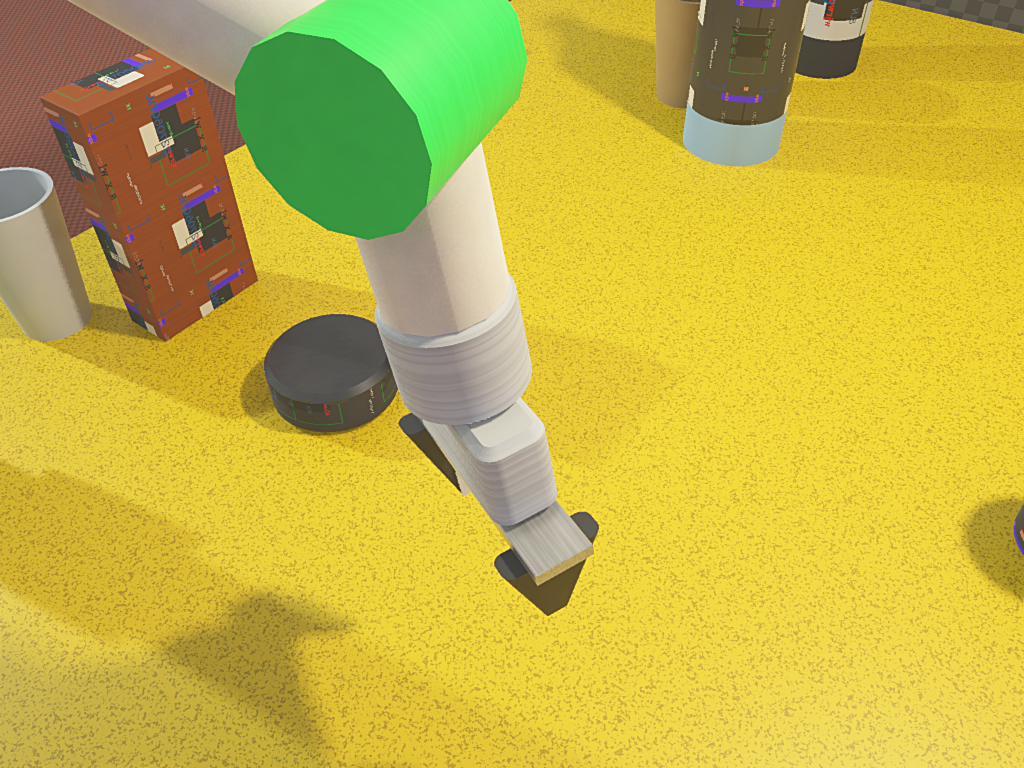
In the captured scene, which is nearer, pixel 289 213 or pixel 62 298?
pixel 62 298

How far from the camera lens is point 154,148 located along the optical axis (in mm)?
576

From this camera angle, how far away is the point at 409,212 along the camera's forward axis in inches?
9.19

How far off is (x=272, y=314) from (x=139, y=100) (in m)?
0.18

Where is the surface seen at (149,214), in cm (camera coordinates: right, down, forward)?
(-23.8, -11.1, 59.3)

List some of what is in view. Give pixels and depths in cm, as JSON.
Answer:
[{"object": "box", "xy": [155, 188], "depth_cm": 58.9}]

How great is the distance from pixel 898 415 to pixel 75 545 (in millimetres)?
513

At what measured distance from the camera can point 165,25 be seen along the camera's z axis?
237mm

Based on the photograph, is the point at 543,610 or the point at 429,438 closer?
the point at 543,610

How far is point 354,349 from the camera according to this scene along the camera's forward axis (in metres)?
0.59

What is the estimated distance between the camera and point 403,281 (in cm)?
26.6

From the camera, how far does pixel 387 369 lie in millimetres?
579

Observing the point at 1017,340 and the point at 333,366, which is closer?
the point at 333,366

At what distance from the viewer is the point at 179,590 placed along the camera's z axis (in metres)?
0.50

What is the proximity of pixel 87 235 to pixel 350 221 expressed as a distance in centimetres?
59.5

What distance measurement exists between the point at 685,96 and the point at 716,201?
0.532 ft

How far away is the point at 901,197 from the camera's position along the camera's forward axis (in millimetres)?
765

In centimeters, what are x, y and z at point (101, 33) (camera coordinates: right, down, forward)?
(-122.6, -104.7, 269.6)
